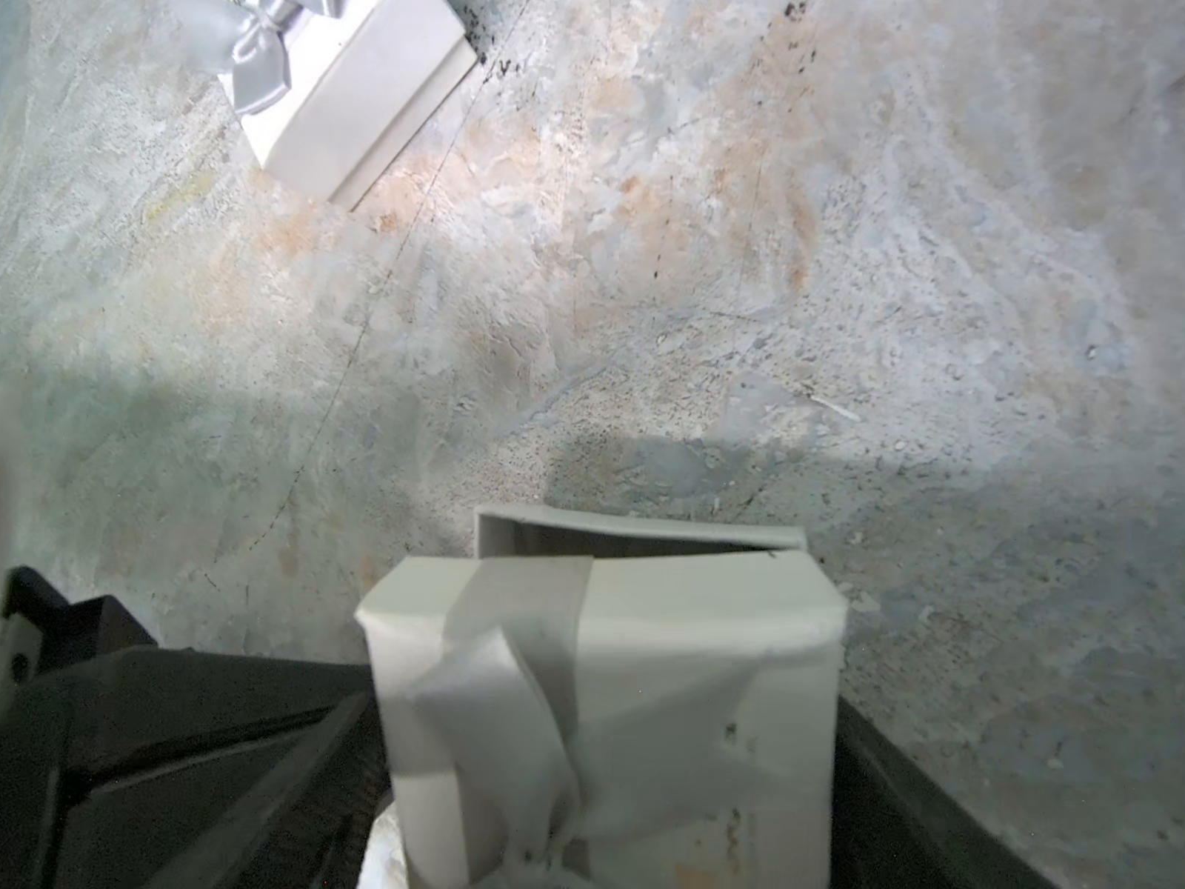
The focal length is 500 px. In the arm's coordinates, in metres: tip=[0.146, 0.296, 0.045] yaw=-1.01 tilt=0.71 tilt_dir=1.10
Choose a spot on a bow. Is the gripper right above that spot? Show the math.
Bow: pixel (237, 35)
Spot straight below the gripper: (643, 665)
Offset right in the image ~ -0.124 m
Offset up in the image ~ 0.182 m
Image right, in the arm's axes = (cos(yaw), sin(yaw)) = (cos(-1.01), sin(-1.01)) = (0.532, -0.847)
Image up, in the arm's axes = (-sin(yaw), cos(yaw)) = (0.847, 0.532)
Move = offset right * image right + offset up * image up = -0.124 * (0.532, -0.847) + 0.182 * (0.847, 0.532) = (0.088, 0.202) m
Target = tip + move = (0.146, 0.296) + (0.088, 0.202) = (0.234, 0.498) m
Length of the move = sqrt(0.088**2 + 0.202**2) = 0.220 m
Lined up (within 0.02 m)? 0.220 >= 0.02, so no
